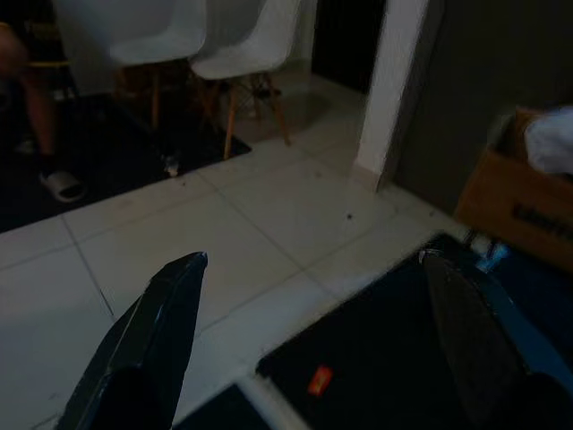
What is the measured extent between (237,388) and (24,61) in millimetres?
1061

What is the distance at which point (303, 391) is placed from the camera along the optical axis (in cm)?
86.8

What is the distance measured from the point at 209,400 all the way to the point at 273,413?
0.501ft

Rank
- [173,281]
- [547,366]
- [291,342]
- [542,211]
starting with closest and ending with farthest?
[547,366]
[173,281]
[542,211]
[291,342]

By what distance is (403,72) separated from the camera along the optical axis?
1271 millimetres

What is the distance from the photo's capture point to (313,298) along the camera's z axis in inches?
42.90

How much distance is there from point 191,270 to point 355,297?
105.4cm

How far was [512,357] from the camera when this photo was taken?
0.067 metres

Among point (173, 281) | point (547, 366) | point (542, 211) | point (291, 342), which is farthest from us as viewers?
point (291, 342)

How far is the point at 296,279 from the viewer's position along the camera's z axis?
1.151 metres

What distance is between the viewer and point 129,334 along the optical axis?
7.1 centimetres

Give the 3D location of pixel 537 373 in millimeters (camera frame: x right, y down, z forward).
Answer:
(44, 29, 63)

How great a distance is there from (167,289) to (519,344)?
0.073 m

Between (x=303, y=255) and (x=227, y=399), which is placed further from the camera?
(x=303, y=255)

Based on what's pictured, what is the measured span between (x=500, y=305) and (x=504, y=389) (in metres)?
0.016

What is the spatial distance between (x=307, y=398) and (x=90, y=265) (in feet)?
2.580

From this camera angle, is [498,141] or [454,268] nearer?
[454,268]

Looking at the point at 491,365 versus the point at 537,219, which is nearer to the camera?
the point at 491,365

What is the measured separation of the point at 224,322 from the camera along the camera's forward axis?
101.2cm

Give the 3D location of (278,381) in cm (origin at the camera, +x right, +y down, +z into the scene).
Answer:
(-1.8, 41.8, 88.4)

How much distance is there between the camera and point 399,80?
1.291m

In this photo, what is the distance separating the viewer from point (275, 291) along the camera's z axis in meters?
1.108

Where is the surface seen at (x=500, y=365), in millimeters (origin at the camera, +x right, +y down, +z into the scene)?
(42, 30, 70)
